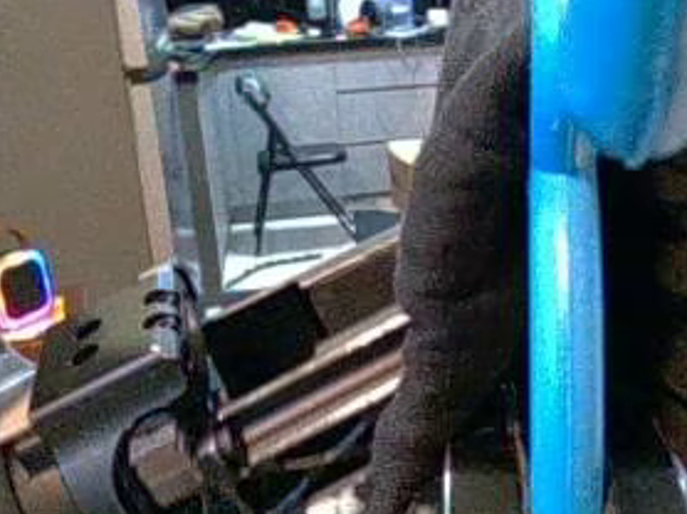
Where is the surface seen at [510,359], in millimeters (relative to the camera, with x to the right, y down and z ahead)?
(15, 9, 89)

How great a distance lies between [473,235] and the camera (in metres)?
0.085

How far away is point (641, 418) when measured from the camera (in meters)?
0.087

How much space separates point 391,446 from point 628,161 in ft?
0.123

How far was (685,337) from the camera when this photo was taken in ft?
0.310

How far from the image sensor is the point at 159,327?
0.170 m

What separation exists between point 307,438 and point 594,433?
0.252 feet

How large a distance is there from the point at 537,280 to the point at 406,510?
0.089 feet

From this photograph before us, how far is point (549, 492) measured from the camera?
7.4cm

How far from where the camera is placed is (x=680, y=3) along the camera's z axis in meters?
0.060

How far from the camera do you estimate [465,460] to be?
0.085 m

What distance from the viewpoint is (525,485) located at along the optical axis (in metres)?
0.080

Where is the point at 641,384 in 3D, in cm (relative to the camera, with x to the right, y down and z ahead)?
(3.0, 1.3, 9.7)

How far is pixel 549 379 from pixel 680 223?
26 millimetres

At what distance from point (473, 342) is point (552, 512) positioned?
19 millimetres

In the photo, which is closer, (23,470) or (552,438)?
(552,438)

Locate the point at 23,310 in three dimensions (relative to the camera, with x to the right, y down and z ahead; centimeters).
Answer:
(-32.1, 5.5, 104.3)

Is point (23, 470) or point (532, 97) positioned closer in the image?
point (532, 97)

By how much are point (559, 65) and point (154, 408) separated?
105 mm

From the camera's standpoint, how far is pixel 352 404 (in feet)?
0.457
